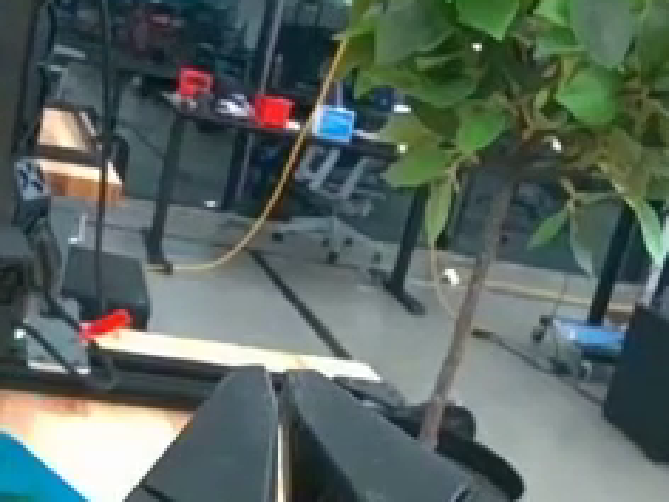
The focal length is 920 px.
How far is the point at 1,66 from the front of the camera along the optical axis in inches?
23.42

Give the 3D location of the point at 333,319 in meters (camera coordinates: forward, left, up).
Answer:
(4.043, 0.022, -0.293)

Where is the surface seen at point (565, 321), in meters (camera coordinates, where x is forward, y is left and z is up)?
(4.686, -1.100, -0.344)

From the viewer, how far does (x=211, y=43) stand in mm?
4353

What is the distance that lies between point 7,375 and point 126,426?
0.106 m

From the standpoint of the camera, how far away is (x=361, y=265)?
16.974ft

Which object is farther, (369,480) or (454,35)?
(454,35)

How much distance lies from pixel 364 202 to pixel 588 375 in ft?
5.118

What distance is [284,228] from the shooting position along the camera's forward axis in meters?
5.061

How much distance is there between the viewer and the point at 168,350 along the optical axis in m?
0.847

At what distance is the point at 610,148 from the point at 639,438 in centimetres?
335.2

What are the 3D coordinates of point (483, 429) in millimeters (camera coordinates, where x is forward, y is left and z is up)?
(3260, -494, -611)

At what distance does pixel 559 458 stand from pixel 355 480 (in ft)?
10.716

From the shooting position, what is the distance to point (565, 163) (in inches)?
18.00

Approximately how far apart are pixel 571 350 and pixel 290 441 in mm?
4311

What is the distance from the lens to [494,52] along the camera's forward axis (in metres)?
0.428

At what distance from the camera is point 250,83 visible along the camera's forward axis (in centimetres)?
444.9

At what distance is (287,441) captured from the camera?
9.1 cm

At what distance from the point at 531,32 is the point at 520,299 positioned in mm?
5083
